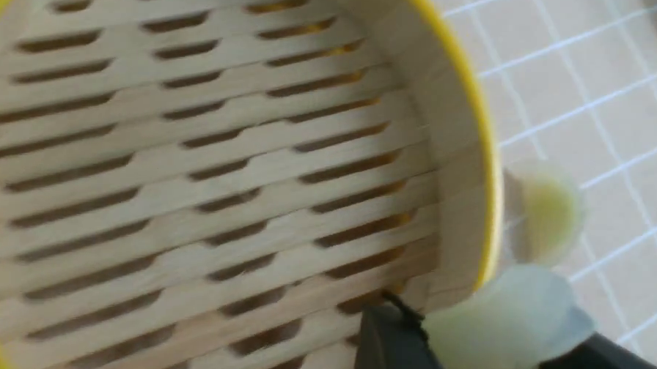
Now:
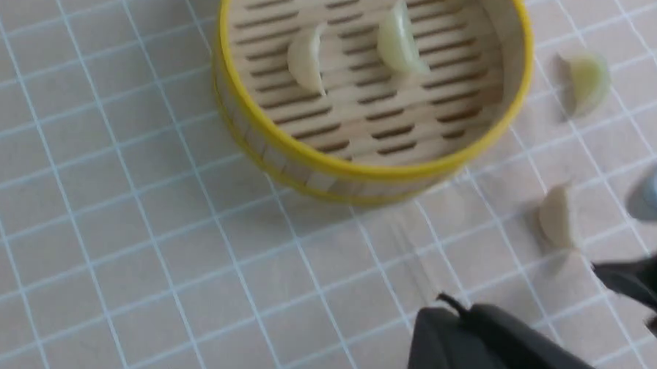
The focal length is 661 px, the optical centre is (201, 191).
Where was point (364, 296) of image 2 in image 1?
out of view
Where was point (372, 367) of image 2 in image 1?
out of view
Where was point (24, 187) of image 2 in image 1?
out of view
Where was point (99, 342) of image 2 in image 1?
out of view
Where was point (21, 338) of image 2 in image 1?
out of view
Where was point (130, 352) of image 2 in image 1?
out of view
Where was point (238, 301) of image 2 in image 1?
out of view
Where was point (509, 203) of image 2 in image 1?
out of view
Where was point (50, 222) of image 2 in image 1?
out of view
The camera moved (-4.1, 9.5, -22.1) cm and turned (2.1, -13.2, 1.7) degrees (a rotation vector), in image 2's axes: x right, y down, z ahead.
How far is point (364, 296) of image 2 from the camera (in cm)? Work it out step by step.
Same point in image 1: out of view, so can't triangulate
Depth by eye: about 47.7 cm
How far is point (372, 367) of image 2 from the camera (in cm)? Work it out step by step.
Same point in image 1: out of view, so can't triangulate
Depth by eye: about 46.2 cm
